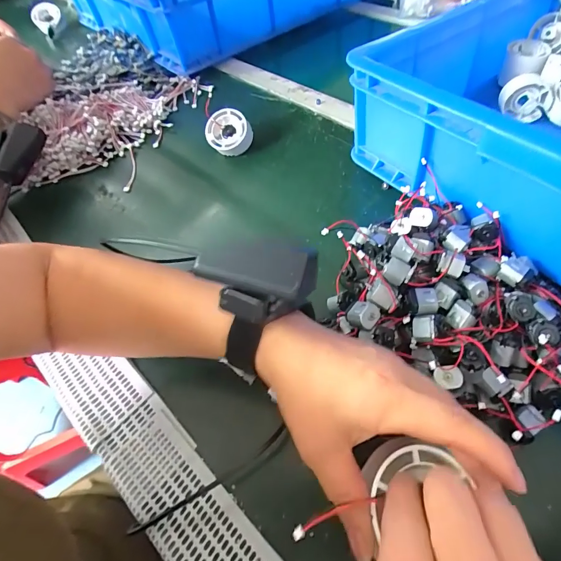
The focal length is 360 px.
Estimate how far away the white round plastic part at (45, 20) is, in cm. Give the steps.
Edges: (49, 2), (49, 38)
Physical size ≈ 7.5 cm
Apparent size = 38 − 2 = 36 px
Distance from the camera = focal length × physical size / apparent size = 360 × 7.5 / 36 = 75.0 cm
